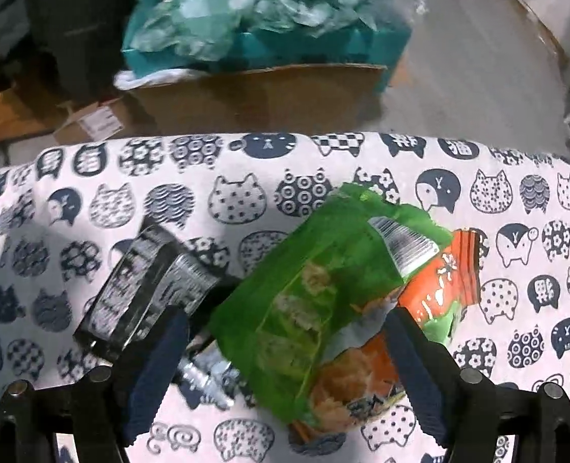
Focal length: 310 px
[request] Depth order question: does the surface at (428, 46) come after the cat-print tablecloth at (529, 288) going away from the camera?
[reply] Yep
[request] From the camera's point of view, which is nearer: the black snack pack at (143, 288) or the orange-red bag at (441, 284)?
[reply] The orange-red bag
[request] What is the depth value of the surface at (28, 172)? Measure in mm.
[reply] 227 mm
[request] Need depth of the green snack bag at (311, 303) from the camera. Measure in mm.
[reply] 135 mm
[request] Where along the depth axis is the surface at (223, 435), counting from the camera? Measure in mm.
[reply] 186 mm
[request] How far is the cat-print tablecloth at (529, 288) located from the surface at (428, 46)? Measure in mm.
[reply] 887 mm
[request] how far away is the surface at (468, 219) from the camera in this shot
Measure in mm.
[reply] 218 mm
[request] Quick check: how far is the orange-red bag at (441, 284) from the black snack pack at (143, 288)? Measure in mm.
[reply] 180 mm
